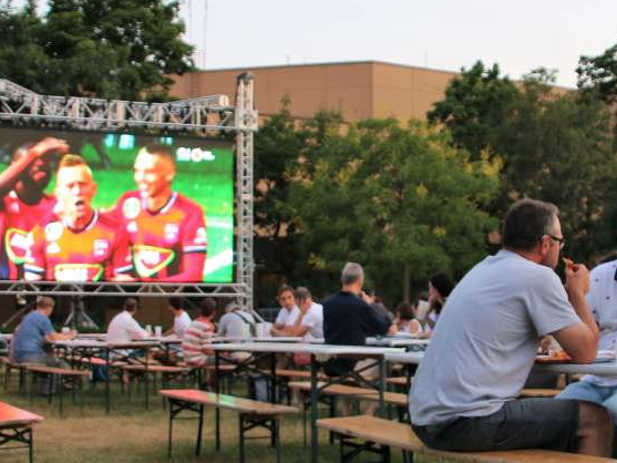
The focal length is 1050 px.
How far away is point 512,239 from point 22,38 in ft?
96.4

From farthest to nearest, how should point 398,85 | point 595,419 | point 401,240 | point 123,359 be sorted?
point 398,85
point 401,240
point 123,359
point 595,419

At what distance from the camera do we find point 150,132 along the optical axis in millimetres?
21127

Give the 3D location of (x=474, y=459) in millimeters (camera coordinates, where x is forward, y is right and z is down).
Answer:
(3760, 598, 819)

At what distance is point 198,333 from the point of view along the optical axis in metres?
11.2

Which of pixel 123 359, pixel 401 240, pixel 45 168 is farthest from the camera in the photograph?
pixel 401 240

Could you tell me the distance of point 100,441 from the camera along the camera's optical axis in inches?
345

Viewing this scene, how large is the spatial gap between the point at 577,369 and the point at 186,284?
1747 centimetres

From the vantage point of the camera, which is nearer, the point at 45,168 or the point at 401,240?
the point at 45,168

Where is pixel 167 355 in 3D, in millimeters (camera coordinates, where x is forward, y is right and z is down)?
(13690, -1818, 1600)

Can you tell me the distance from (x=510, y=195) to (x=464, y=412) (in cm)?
3149

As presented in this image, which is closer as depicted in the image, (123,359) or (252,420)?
(252,420)

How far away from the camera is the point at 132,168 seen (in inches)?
820

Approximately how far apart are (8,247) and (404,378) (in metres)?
13.2

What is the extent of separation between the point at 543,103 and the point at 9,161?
1951cm

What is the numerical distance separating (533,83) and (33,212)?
1953cm

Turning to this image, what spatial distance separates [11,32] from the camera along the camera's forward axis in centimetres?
3153

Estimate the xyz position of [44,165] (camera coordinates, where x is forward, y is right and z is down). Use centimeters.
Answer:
(2035, -503, -125)

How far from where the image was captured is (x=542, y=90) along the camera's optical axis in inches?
1360

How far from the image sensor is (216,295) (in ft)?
68.6

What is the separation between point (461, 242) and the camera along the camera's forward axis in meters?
30.6

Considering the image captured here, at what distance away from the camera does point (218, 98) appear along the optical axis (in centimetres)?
2202

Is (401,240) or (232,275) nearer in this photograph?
(232,275)
